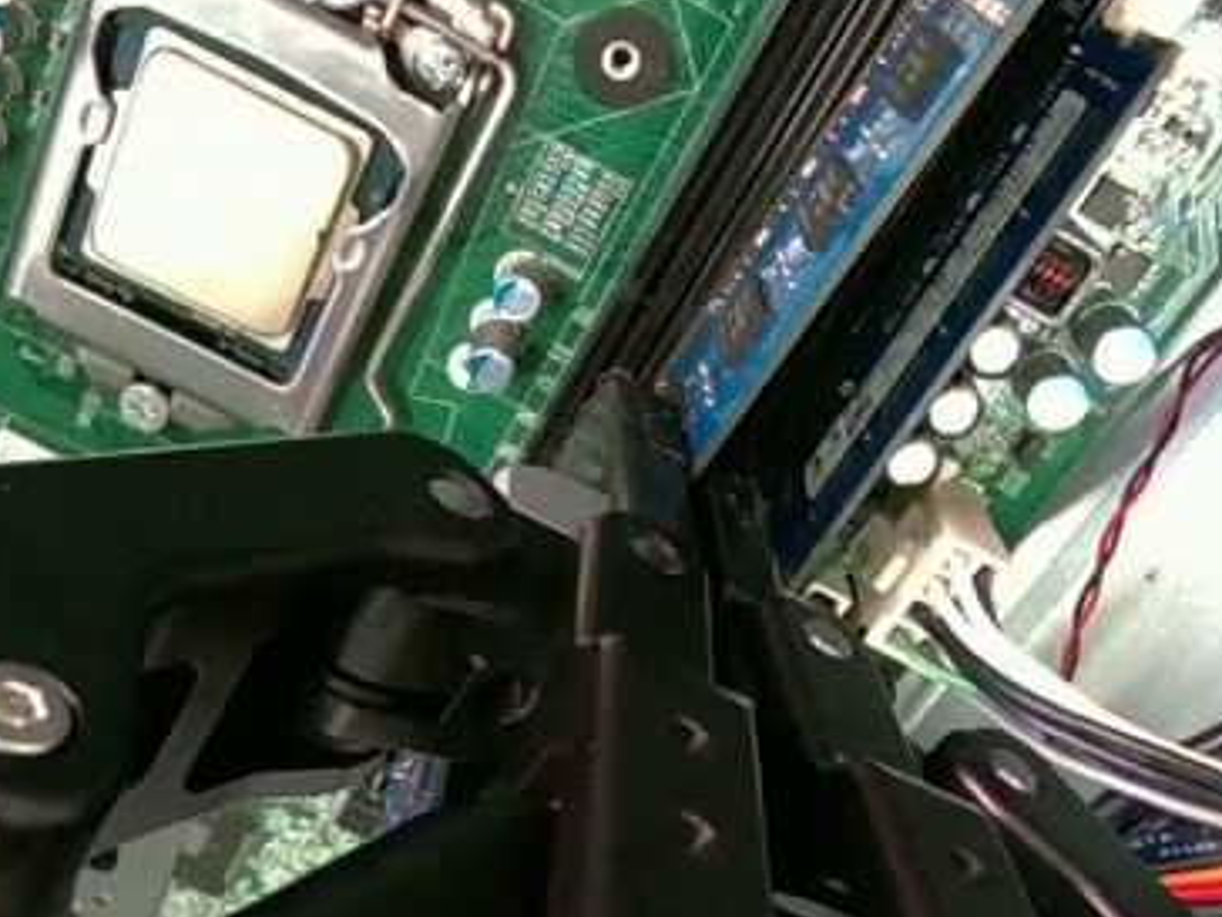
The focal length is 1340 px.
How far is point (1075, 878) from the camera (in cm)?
11.2
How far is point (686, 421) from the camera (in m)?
0.164
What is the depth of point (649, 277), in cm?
17.2
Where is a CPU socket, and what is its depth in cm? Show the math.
Location: (283, 105)
Edges: (73, 74), (447, 232)
Size in the image = sqrt((447 - 73)**2 + (232 - 74)**2) = 406 px
Actual size ~ 5.0 cm
Depth = focal length * actual size / size in the image = 1340 * 5.0 / 406 = 16.5 cm
